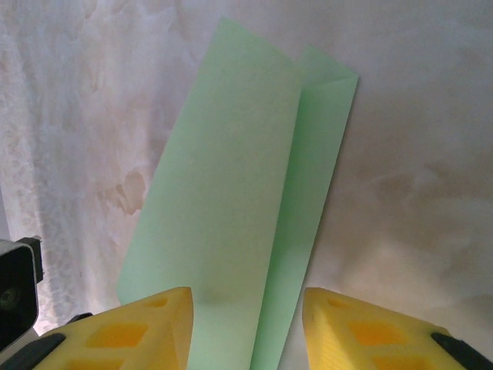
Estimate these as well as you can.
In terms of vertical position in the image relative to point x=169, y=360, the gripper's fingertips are further up.
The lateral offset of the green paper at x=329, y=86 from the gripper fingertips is 2.4 centimetres right.
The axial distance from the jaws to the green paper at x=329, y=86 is 2.4 centimetres.
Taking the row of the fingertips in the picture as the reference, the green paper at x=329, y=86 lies above it.
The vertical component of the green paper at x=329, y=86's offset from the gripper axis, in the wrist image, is 6.1 centimetres up.
